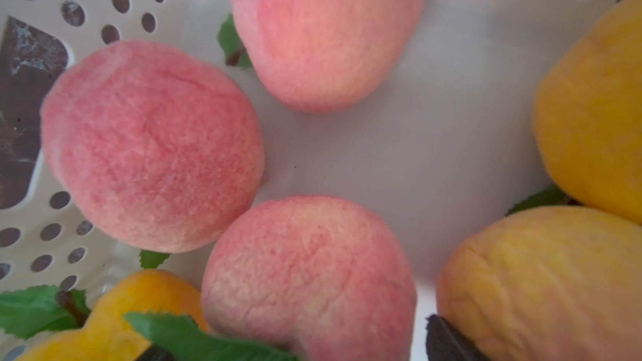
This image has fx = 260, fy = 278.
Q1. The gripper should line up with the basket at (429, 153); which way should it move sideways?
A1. right

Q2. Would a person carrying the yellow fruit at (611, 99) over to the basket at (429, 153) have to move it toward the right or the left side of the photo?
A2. left

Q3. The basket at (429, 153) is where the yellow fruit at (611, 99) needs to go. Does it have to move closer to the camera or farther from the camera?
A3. farther

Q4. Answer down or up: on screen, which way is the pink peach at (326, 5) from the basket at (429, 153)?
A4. up

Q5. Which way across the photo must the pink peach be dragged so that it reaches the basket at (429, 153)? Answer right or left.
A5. right

